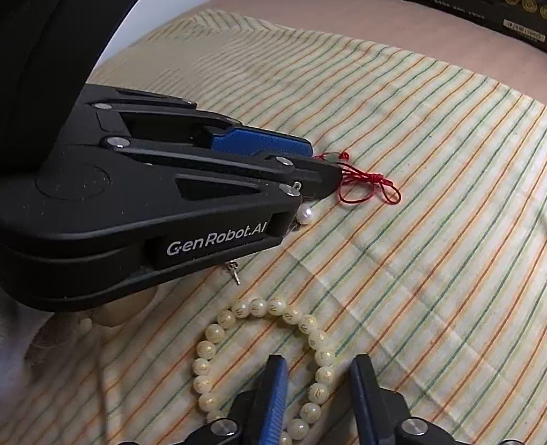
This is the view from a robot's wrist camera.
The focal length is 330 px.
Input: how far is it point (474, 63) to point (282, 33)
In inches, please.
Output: Around 6.6 inches
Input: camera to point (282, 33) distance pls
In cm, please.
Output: Around 26.8 centimetres
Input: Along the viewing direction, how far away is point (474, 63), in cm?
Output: Around 20.9 centimetres
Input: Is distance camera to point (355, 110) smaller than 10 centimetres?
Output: No
